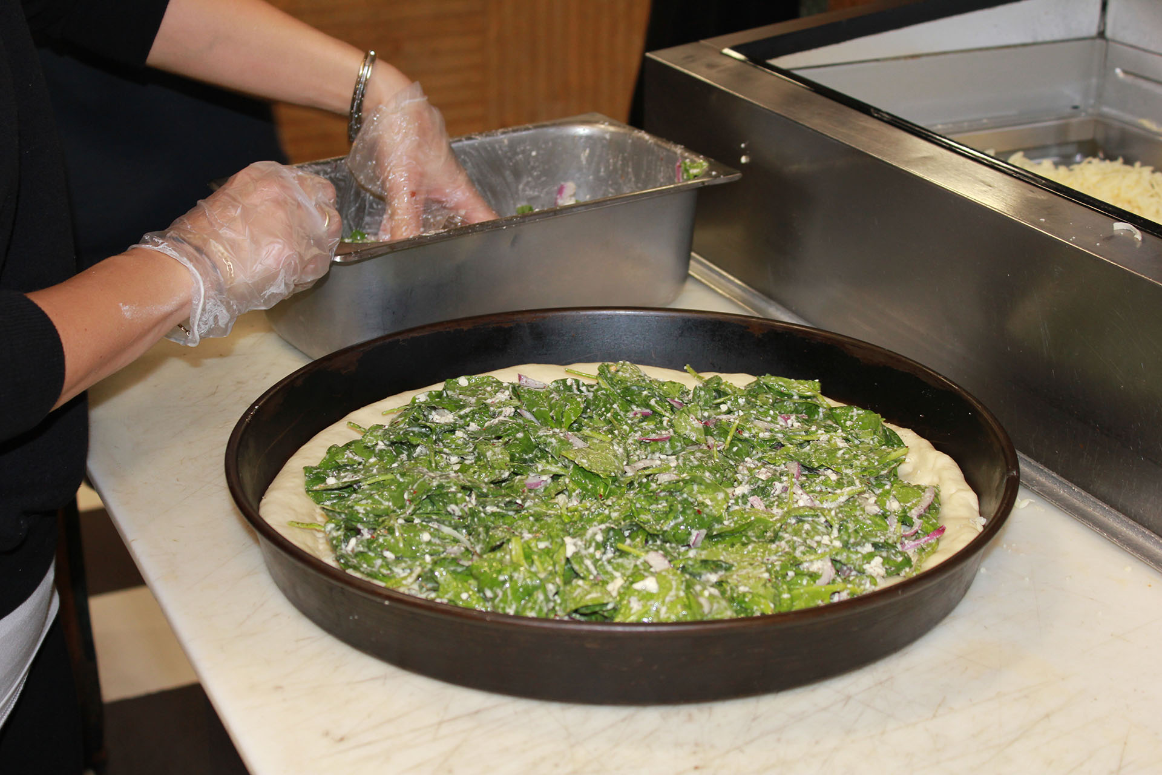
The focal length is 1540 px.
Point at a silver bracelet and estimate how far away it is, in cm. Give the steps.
Pixel: (358, 97)
Edge pixels: (348, 142), (370, 51)
Apparent size = sqrt((370 - 348)^2 + (142 - 51)^2) = 94 px
Actual size ≈ 6.3 cm
Distance = focal length * actual size / apparent size = 1540 * 6.3 / 94 = 103.2 cm
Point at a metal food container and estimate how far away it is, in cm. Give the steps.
Pixel: (515, 246)
Edge pixels: (267, 313), (738, 173)
Apparent size = sqrt((738 - 267)^2 + (313 - 173)^2) = 491 px
Actual size ≈ 31.4 cm
Distance = focal length * actual size / apparent size = 1540 * 31.4 / 491 = 98.5 cm
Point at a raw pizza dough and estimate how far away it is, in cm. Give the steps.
Pixel: (341, 433)
Edge pixels: (288, 462), (962, 474)
Apparent size = sqrt((962 - 288)^2 + (474 - 462)^2) = 674 px
Actual size ≈ 36.5 cm
Distance = focal length * actual size / apparent size = 1540 * 36.5 / 674 = 83.4 cm
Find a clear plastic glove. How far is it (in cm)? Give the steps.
Pixel: (252, 245)
Edge pixels: (169, 336), (329, 183)
Apparent size = sqrt((329 - 169)^2 + (336 - 183)^2) = 221 px
Actual size ≈ 12.6 cm
Distance = focal length * actual size / apparent size = 1540 * 12.6 / 221 = 87.8 cm
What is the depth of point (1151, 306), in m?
0.793
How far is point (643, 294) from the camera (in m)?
1.024
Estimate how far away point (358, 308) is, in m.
0.934
